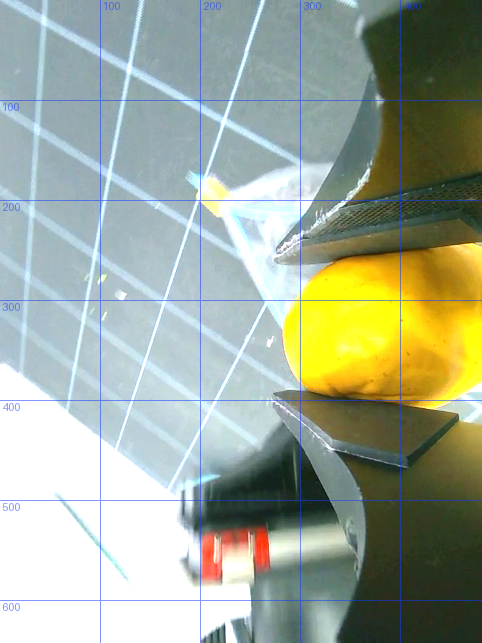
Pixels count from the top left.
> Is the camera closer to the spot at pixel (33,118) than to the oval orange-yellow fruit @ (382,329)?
no
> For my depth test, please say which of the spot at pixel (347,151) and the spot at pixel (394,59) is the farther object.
The farther one is the spot at pixel (347,151).
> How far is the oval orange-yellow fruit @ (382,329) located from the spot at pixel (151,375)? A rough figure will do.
Looks like 445 mm.
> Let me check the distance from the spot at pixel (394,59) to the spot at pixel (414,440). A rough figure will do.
About 75 mm.
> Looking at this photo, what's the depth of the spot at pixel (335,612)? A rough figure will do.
It's roughly 115 mm from the lens.
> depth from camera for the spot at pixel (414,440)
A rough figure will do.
Its depth is about 87 mm.
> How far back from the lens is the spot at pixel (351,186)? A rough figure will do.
Maybe 78 mm.
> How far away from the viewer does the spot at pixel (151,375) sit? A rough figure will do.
I'd estimate 524 mm.
